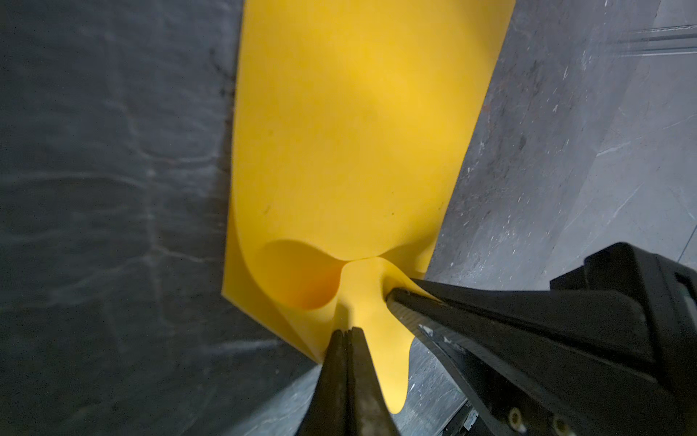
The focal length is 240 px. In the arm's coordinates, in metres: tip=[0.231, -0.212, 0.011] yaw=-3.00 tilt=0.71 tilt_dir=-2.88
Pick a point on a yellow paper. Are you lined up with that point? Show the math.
Yellow paper: pixel (364, 77)
Where the gripper would land if lowered straight down: (338, 340)
Gap right in the image ≈ 0.005 m
Gap up in the image ≈ 0.088 m
Image right, in the arm's axes = (cos(yaw), sin(yaw)) = (cos(-3.00), sin(-3.00)) = (-0.990, -0.141)
Image up, in the arm's axes = (-sin(yaw), cos(yaw)) = (0.141, -0.990)
Move = gap right × image right + gap up × image up = 0.005 × (-0.990, -0.141) + 0.088 × (0.141, -0.990) = (0.007, -0.088) m
New position = tip + move = (0.231, -0.212) + (0.007, -0.088) = (0.238, -0.300) m
Distance to move = √(0.007² + (-0.088)²) = 0.088 m
Lined up (within 0.02 m)? 0.088 ≥ 0.02, so no
